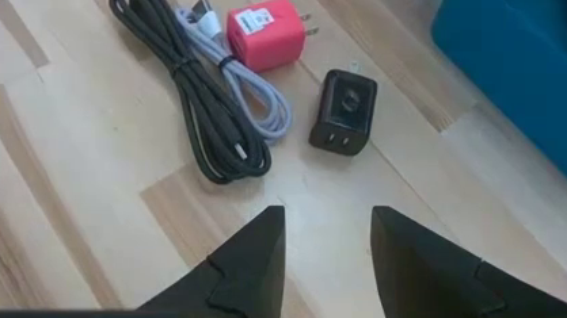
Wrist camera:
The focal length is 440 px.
Any idea how far the surface at (x=339, y=307) is from the surface at (x=137, y=115), in centimeters? Round it. Answer in a sentence.
Answer:
My estimate is 16cm.
How far into the scene is the pink plastic plug block, counting from the camera, in centimeters? Round it. Answer in a sentence. (Use "skip" if it's out of view.)
Answer:
I'd estimate 26cm.
Give a pixel on a small black adapter, and its distance along the optical axis in centimeters. (Use "skip" if it's out of view.)
Answer:
(x=342, y=111), 25cm
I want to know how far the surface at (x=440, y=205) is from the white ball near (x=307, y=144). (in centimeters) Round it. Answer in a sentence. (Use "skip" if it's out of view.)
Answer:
skip
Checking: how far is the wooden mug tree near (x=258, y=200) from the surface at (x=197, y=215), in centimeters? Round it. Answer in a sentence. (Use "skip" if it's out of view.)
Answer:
skip
